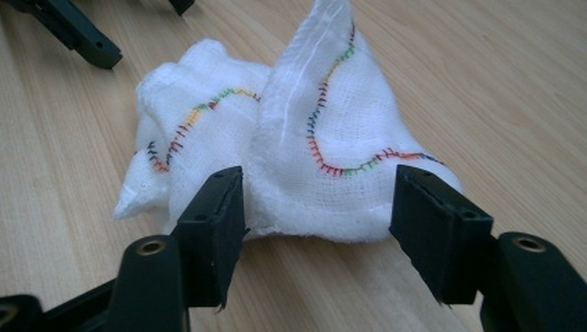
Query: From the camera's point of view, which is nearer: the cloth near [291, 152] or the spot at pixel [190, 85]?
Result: the cloth near [291, 152]
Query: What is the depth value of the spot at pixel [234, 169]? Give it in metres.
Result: 0.096 m
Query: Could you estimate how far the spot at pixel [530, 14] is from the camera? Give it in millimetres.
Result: 298 mm
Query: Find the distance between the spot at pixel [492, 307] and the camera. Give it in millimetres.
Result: 65 mm
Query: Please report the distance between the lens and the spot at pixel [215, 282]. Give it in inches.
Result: 2.7 in
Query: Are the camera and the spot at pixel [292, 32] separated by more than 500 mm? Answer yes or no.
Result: no
